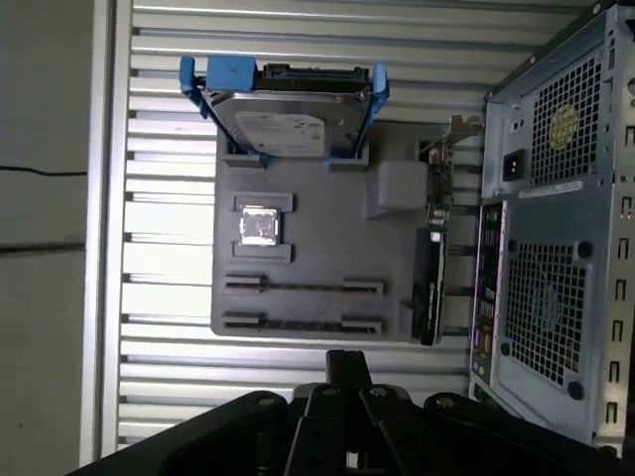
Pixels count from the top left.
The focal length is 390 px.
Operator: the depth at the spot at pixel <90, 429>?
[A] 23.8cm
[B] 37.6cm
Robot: B
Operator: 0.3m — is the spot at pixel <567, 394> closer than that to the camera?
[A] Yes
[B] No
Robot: A
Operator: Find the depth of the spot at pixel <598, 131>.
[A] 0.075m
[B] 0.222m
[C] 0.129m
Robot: B
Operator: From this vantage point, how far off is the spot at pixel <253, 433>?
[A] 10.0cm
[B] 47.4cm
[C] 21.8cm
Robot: A
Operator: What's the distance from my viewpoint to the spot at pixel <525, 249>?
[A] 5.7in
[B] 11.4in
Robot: B
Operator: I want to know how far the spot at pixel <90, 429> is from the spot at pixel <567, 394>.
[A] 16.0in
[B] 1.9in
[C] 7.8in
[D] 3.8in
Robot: A
